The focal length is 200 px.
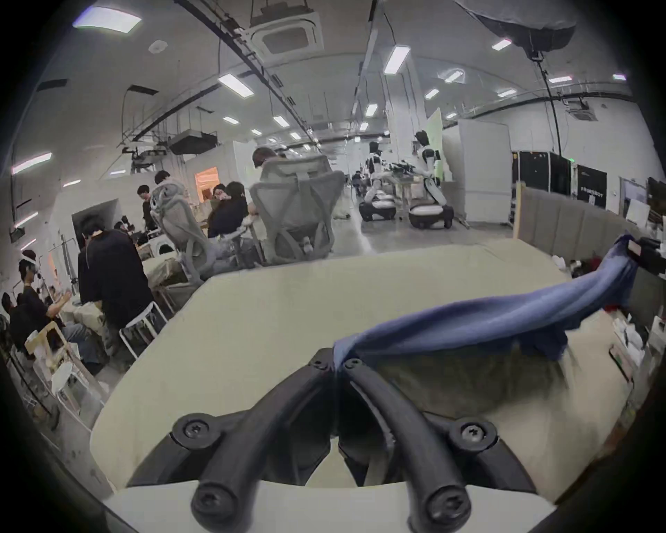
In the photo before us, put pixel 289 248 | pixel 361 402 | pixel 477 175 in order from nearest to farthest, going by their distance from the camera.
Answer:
pixel 361 402 < pixel 289 248 < pixel 477 175

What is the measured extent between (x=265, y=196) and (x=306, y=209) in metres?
0.238

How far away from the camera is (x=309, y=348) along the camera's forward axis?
49.4 centimetres

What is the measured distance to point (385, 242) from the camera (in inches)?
99.86

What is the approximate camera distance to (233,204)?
151.3cm

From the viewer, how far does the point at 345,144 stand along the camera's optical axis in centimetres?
635.0

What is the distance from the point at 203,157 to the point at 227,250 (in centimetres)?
645.1

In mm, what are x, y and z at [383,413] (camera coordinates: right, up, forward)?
(19, -56, 61)

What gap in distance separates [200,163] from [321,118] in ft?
15.534

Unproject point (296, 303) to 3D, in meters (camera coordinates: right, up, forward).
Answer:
(-0.137, -0.131, 0.704)

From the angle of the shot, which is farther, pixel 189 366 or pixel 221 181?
pixel 221 181

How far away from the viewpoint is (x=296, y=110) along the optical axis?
584.8cm

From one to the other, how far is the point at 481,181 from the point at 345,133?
5.668 metres

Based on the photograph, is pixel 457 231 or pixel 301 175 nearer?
pixel 301 175

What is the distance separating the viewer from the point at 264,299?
2.455ft

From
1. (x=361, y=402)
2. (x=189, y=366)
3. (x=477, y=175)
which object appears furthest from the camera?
(x=477, y=175)

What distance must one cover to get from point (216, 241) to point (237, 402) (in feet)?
4.439

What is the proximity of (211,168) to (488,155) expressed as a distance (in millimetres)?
7594

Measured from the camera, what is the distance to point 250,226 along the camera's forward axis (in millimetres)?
1289

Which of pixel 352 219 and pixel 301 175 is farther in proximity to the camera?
pixel 352 219

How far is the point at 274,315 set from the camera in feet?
2.131

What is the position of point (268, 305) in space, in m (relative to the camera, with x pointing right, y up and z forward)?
(-0.247, -0.144, 0.713)

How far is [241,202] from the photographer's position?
1565mm
